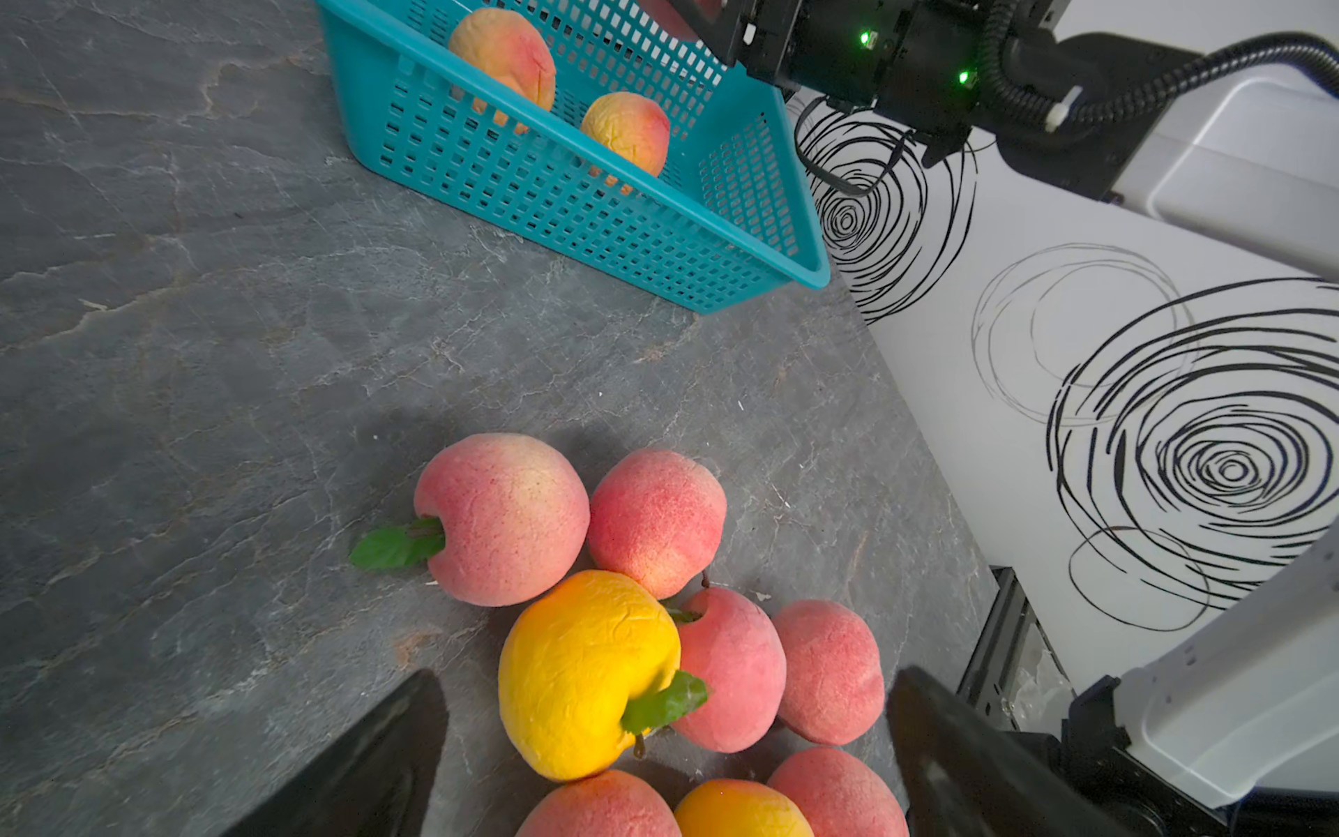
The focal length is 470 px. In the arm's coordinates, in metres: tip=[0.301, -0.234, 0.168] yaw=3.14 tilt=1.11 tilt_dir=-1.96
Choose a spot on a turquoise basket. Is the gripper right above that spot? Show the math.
Turquoise basket: pixel (708, 234)
Going straight down, the gripper lands at: (446, 697)
Offset right in the image ≈ 0.087 m
Offset up in the image ≈ 0.251 m
Image right, in the arm's axes = (cos(yaw), sin(yaw)) = (cos(3.14), sin(3.14)) = (-1.000, 0.002)
Image up, in the arm's axes = (-sin(yaw), cos(yaw)) = (-0.002, -1.000)
Move = offset right · image right + offset up · image up = 0.087 · (-1.000, 0.002) + 0.251 · (-0.002, -1.000) = (-0.088, -0.251) m
Target = tip + move = (0.301, -0.234) + (-0.088, -0.251) = (0.213, -0.485) m
Length of the move = √((-0.088)² + (-0.251)²) = 0.266 m
Lined up (within 0.02 m)? 0.266 ≥ 0.02, so no
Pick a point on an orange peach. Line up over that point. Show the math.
Orange peach: pixel (830, 710)
Going straight down, the gripper lands at: (446, 697)
Offset right in the image ≈ 0.203 m
Offset up in the image ≈ -0.006 m
Image right, in the arm's axes = (cos(yaw), sin(yaw)) = (cos(3.14), sin(3.14)) = (-1.000, 0.002)
Image up, in the arm's axes = (-sin(yaw), cos(yaw)) = (-0.002, -1.000)
Move = offset right · image right + offset up · image up = 0.203 · (-1.000, 0.002) + (-0.006) · (-0.002, -1.000) = (-0.203, 0.006) m
Target = tip + move = (0.301, -0.234) + (-0.203, 0.006) = (0.098, -0.228) m
Length of the move = √((-0.203)² + 0.006²) = 0.203 m
Lined up before moving (within 0.02 m)? 0.203 ≥ 0.02, so no
